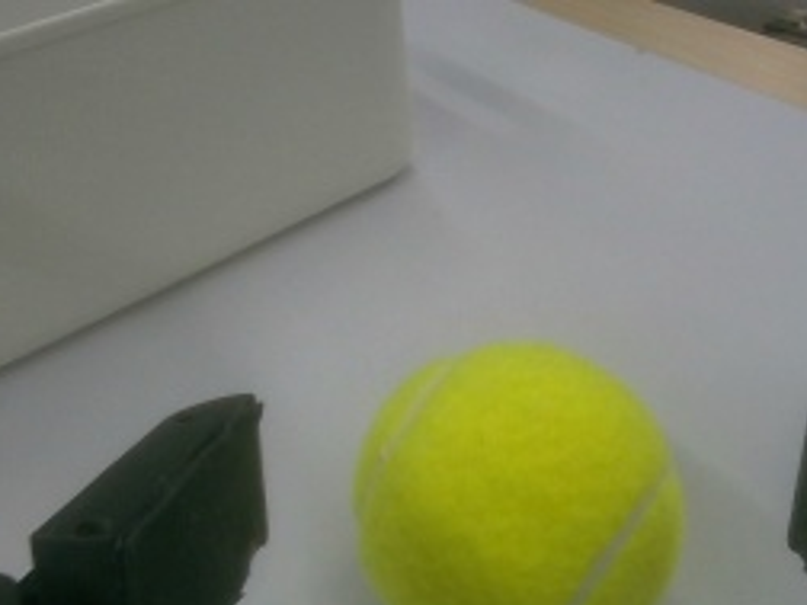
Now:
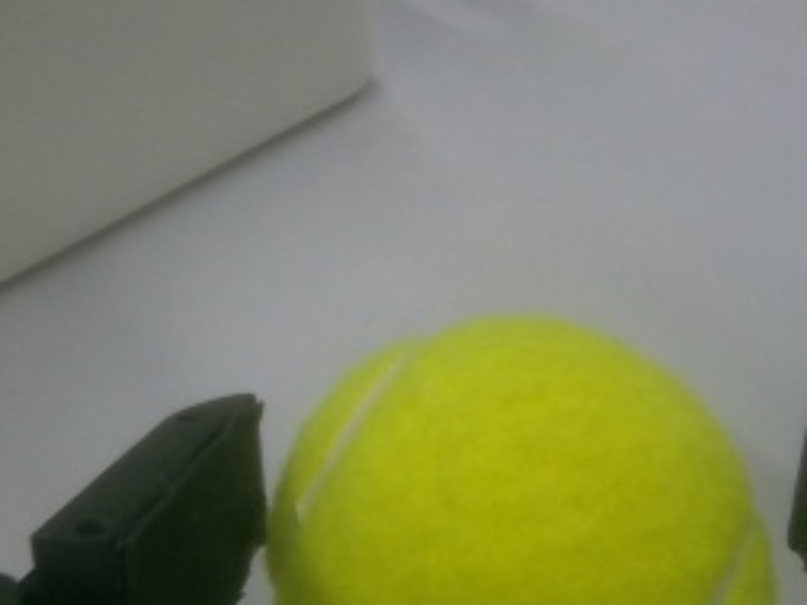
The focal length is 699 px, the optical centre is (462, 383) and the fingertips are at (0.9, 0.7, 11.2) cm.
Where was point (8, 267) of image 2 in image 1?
[115, 302]
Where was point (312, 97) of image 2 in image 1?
[361, 178]
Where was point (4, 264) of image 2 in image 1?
[113, 299]
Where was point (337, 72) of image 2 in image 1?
[382, 157]
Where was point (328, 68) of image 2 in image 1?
[375, 154]
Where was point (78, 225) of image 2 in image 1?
[173, 271]
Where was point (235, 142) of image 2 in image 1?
[299, 210]
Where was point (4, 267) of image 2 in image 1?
[112, 302]
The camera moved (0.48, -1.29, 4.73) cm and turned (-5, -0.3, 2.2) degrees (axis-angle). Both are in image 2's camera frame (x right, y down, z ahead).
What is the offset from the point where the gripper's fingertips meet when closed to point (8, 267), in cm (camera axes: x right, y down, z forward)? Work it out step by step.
In image 1: (115, 302)
Lens distortion: small
With the camera's turn undone = (115, 302) rotated by (5, 0.3, -2.2) degrees = (111, 253)
Parallax in x = 111 - 8 = 103 px
Pixels from centre = 111 - 462 = -351 px
Depth = (focal length * move right - pixels from centre * move ahead) / parallax = (699 * 0.48 - (-351) * 4.73) / 103 = (335.52 - (-1660.23)) / 103 = 1995.75 / 103 = 19.4 cm
Right of the camera ~ -12.8 cm
Down from the camera ~ -3.3 cm
From the fingertips = (right, down, depth) - fingertips = (-12.8, -3.3, 19.4) - (0.9, 0.7, 11.2) = (-13.7, -4.0, 8.2) cm
Between the fingers? no
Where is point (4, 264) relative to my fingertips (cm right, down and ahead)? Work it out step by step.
In image 1: (113, 299)
Lens distortion: small
With the camera's turn undone = (113, 299) rotated by (5, 0.3, -2.2) degrees = (109, 250)
Parallax in x = 109 - 4 = 105 px
Pixels from centre = 109 - 462 = -353 px
Depth = (focal length * move right - pixels from centre * move ahead) / parallax = (699 * 0.48 - (-353) * 4.73) / 105 = (335.52 - (-1669.69)) / 105 = 2005.21 / 105 = 19.1 cm
Right of the camera ~ -12.7 cm
Down from the camera ~ -3.3 cm
From the fingertips = (right, down, depth) - fingertips = (-12.7, -3.3, 19.1) - (0.9, 0.7, 11.2) = (-13.6, -4.0, 7.9) cm
Between the fingers? no
